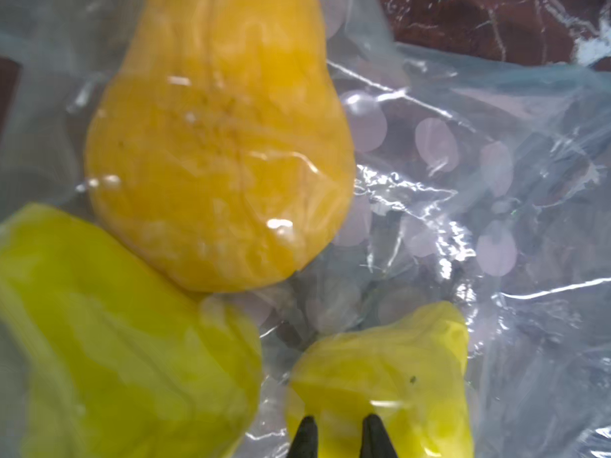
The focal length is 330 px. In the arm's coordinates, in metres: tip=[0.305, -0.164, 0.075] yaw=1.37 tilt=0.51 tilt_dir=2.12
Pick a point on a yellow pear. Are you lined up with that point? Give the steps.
Yellow pear: pixel (405, 381)
Spot straight below the gripper: (335, 419)
Error right in the picture: about 0.024 m
Error up in the picture: about 0.007 m
Picture right, in the arm's axes = (cos(yaw), sin(yaw)) = (cos(1.37), sin(1.37)) = (0.199, 0.980)
Picture up, in the arm's axes = (-sin(yaw), cos(yaw)) = (-0.980, 0.199)
Move = error right * picture right + error up * picture up = 0.024 * (0.199, 0.980) + 0.007 * (-0.980, 0.199) = (-0.002, 0.025) m
Target = tip + move = (0.305, -0.164) + (-0.002, 0.025) = (0.303, -0.139) m
Distance to move = sqrt((-0.002)^2 + 0.025^2) = 0.025 m
Lined up (within 0.02 m)? 0.025 >= 0.02, so no
